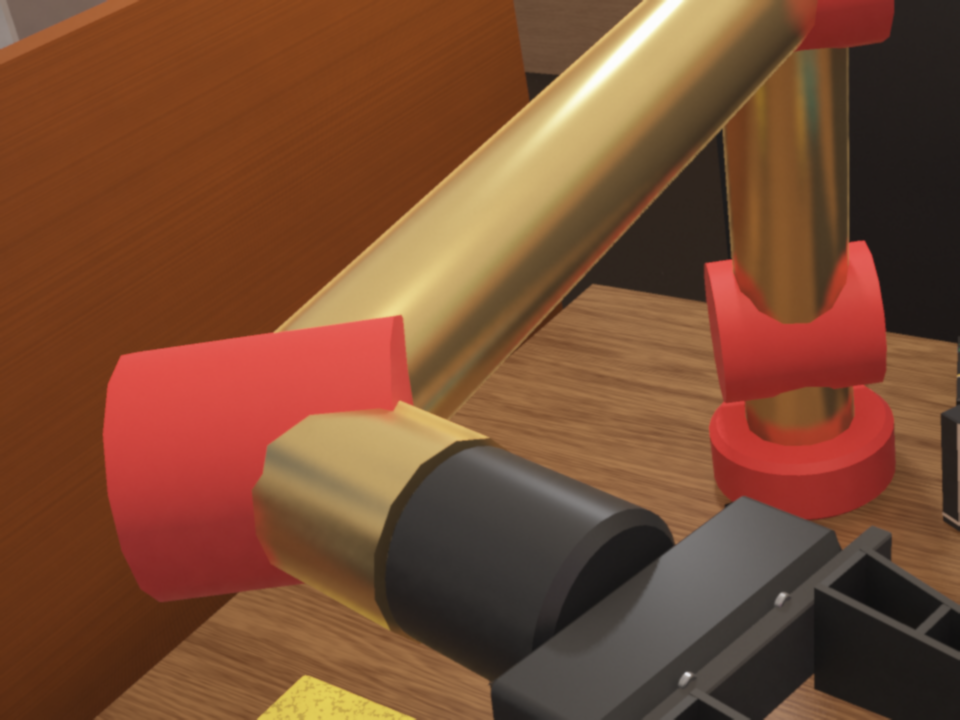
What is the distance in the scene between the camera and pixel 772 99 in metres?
0.640

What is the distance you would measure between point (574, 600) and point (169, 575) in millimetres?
129

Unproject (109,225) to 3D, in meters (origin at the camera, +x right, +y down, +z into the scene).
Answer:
(-0.179, -0.065, 0.733)

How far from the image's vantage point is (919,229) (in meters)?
1.104

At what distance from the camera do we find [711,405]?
0.876m

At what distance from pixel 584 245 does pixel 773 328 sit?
10.20 inches

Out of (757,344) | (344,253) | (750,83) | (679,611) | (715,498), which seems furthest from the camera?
(344,253)

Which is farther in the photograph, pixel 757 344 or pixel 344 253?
pixel 344 253

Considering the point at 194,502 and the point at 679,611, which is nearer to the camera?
the point at 679,611

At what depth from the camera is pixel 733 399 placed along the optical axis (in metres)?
0.753

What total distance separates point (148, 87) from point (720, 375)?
31.7cm

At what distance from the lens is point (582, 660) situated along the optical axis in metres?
0.318

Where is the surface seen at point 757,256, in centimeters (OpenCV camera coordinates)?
(12.9, -4.8, 70.4)

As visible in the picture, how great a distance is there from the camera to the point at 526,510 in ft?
1.141

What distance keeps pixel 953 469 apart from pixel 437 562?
1.444 feet

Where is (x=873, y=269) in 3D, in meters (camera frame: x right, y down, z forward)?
(0.188, -0.043, 0.728)

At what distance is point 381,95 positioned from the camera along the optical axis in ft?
2.884

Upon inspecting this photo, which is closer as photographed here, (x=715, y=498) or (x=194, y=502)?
(x=194, y=502)

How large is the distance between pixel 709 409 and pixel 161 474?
1.710ft

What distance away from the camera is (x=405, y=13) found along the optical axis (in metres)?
0.884

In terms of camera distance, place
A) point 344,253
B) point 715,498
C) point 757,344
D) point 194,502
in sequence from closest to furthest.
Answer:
point 194,502
point 757,344
point 715,498
point 344,253

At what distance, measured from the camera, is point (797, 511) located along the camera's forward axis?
2.498ft

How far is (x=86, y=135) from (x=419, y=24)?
0.832 feet
